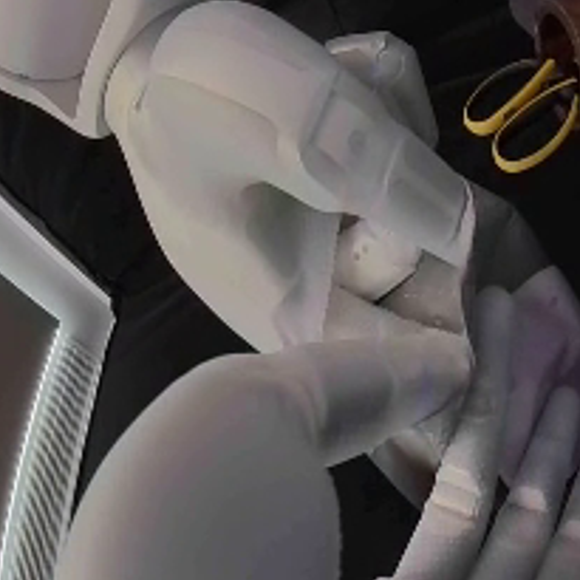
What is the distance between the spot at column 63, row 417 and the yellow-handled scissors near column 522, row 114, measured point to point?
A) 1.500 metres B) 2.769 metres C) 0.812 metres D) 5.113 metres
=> A) 1.500 metres
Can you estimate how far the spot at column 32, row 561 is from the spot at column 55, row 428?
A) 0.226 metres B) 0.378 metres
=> B) 0.378 metres
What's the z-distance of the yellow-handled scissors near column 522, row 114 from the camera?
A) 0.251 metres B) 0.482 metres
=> A) 0.251 metres
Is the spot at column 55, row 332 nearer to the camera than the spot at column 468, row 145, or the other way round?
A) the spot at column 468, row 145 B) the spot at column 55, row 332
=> A) the spot at column 468, row 145
